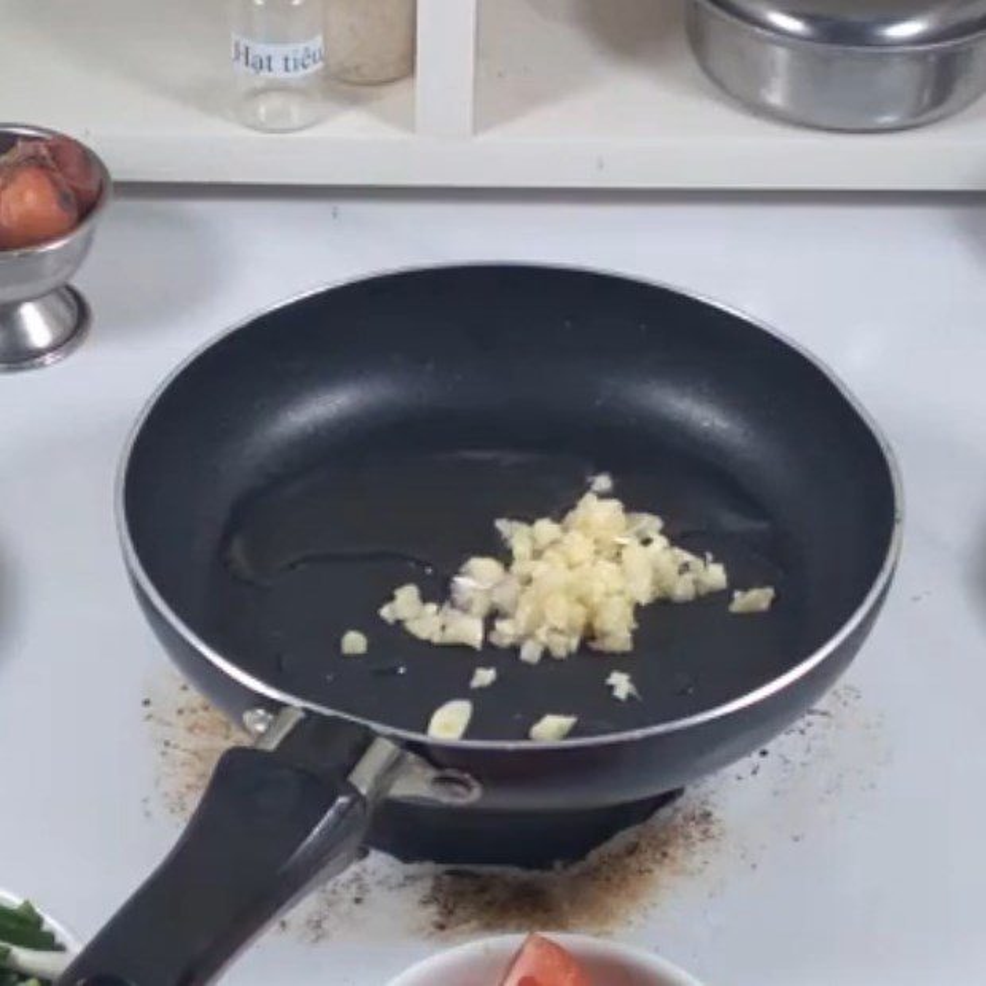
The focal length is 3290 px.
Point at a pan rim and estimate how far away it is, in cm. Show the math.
Location: (520, 745)
Opposite edges: (120, 509), (896, 535)
Span in the image = sqrt((896 - 120)^2 + (535 - 509)^2) = 776 px
Actual span ≈ 20.4 cm
Distance = focal length * actual span / span in the image = 3290 * 20.4 / 776 = 86.5 cm
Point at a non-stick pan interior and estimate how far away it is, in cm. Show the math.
Location: (474, 446)
Opposite edges: (124, 490), (888, 484)
Span in the image = sqrt((888 - 124)^2 + (490 - 484)^2) = 764 px
Actual span ≈ 23.2 cm
Distance = focal length * actual span / span in the image = 3290 * 23.2 / 764 = 99.9 cm
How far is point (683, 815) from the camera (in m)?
0.923
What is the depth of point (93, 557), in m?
0.994
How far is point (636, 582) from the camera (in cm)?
94.2
